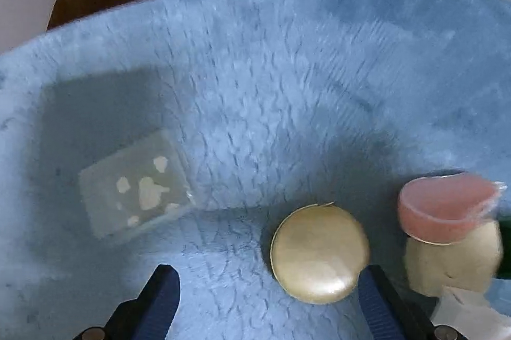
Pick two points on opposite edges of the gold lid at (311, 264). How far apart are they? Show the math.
Physical size ≈ 5.1 cm
Edge pixels: (294, 298), (342, 209)
Apparent size = √((342 - 294)² + (298 - 209)²) = 101 px
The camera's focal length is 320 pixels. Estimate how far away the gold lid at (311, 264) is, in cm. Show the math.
Distance = focal length · physical size / apparent size = 320 · 5.1 / 101 = 16.2 cm
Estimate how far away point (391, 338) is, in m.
0.077
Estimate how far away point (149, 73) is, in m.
0.193
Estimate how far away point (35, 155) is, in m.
0.184
